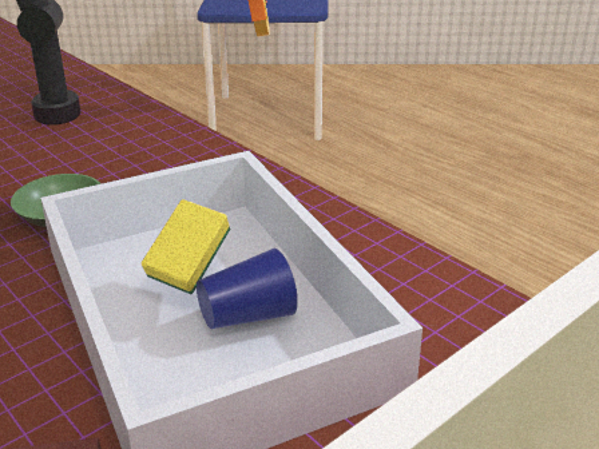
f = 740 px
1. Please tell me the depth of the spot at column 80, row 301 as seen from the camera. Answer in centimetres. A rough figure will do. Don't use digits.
Sixty-eight centimetres
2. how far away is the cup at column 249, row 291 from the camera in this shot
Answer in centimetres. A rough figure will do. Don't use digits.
Seventy-two centimetres
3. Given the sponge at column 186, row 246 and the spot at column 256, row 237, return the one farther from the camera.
The spot at column 256, row 237
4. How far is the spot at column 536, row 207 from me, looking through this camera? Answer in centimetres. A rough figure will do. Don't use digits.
Two hundred twenty-seven centimetres
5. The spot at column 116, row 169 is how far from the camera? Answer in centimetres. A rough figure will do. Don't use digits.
One hundred six centimetres
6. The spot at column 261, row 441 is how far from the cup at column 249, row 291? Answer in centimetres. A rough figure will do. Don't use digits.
Fifteen centimetres
